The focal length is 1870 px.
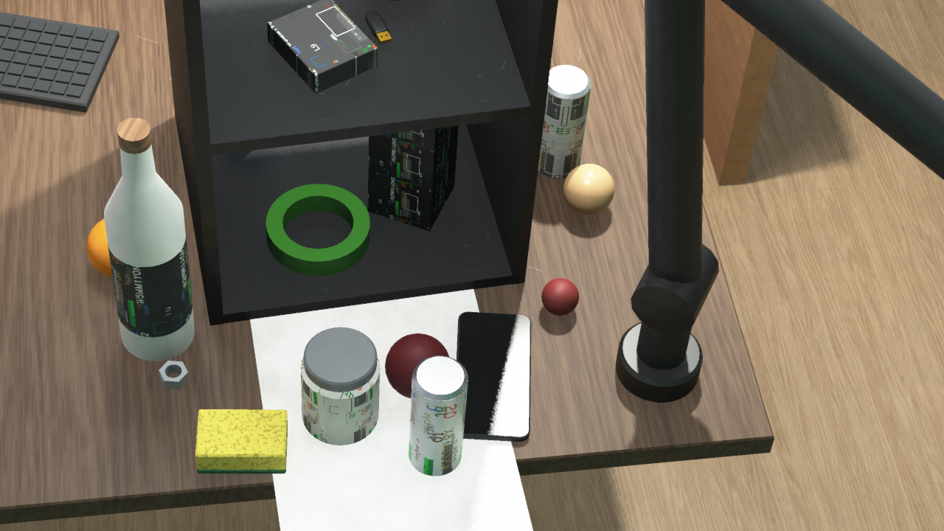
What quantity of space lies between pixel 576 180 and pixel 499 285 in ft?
0.484

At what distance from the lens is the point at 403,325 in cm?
196.6

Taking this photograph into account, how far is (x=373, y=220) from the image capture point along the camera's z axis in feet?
6.695

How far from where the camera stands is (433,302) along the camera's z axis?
6.523 ft

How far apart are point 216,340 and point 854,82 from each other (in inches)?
29.34

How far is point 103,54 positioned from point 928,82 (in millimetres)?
1650

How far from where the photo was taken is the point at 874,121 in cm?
155.3

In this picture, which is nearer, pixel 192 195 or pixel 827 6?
pixel 827 6

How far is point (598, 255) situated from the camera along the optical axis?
6.709 feet

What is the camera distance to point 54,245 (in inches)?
79.21

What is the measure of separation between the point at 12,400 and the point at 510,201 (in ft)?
1.797

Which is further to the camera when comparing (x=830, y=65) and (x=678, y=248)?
(x=678, y=248)

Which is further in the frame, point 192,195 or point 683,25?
point 192,195

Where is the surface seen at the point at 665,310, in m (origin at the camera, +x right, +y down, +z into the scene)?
(0.188, 0.044, 1.816)

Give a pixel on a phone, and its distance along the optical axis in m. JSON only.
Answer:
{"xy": [495, 375], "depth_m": 1.920}

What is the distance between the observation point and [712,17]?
3.051 metres

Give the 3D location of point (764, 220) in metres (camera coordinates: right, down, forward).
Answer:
(0.477, -0.073, 3.045)

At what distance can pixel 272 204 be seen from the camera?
2.015 metres
